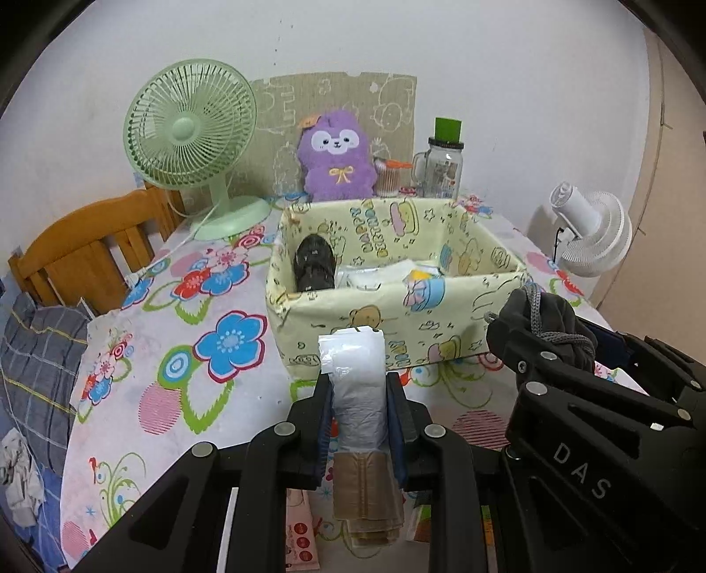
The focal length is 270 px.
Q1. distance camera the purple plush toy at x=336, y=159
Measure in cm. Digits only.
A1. 44

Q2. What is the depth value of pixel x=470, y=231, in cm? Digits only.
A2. 25

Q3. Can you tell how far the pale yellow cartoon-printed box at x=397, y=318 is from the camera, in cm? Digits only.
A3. 18

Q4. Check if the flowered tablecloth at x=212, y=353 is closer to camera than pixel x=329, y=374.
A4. no

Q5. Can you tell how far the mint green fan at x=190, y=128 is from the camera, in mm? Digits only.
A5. 261

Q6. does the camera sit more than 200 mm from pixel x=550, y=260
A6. yes

